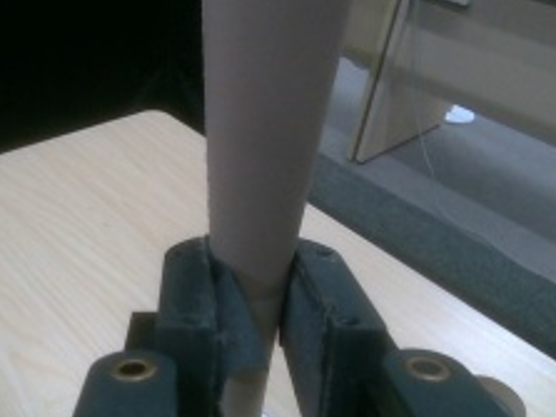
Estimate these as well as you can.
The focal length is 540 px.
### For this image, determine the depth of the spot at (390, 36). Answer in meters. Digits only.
1.879

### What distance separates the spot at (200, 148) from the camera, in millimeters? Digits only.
686

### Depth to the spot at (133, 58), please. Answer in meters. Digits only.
1.342

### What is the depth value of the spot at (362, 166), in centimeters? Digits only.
217.1

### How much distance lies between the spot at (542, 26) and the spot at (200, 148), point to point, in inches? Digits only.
51.3

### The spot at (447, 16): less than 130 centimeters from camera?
Nope.

